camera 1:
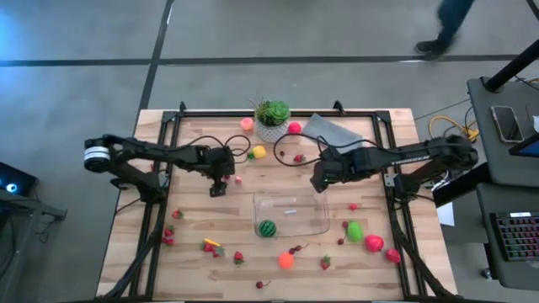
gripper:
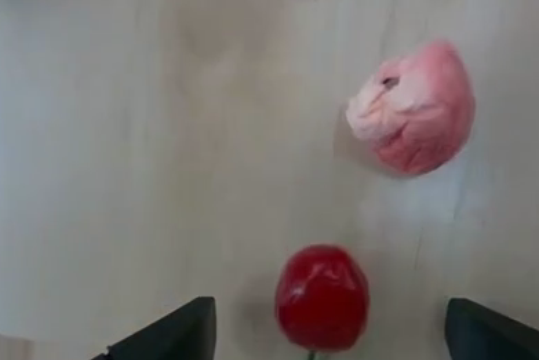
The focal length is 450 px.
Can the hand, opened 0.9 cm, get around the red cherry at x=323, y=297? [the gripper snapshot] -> no
